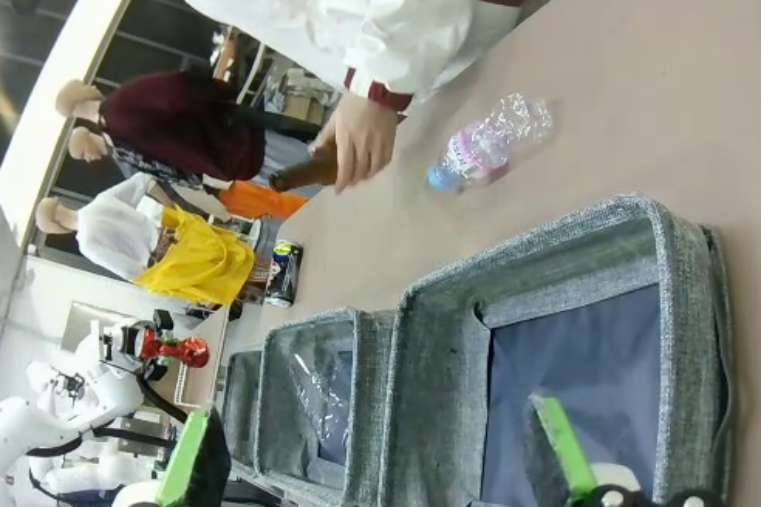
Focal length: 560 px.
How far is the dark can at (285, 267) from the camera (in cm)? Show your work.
Real span ≈ 12.9 cm
Opposite edges: (278, 304), (290, 242)
Span in pixels = √((290 - 278)² + (304 - 242)²) = 63 px
Depth = focal length · real span / span in pixels = 560 · 12.9 / 63 = 114.7 cm
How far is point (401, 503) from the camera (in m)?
0.48
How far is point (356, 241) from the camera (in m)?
0.89
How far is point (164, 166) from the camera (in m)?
2.36
